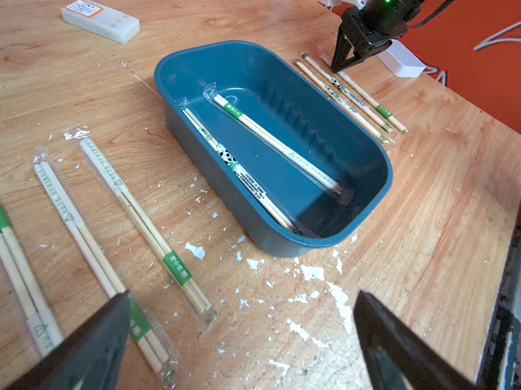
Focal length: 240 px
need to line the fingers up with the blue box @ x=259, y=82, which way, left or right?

right

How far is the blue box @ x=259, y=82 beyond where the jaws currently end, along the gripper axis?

~285 millimeters

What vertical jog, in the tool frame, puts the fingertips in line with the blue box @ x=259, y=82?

34 millimeters up

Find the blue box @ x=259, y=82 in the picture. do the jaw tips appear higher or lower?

lower

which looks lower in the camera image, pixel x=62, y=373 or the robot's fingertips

pixel x=62, y=373

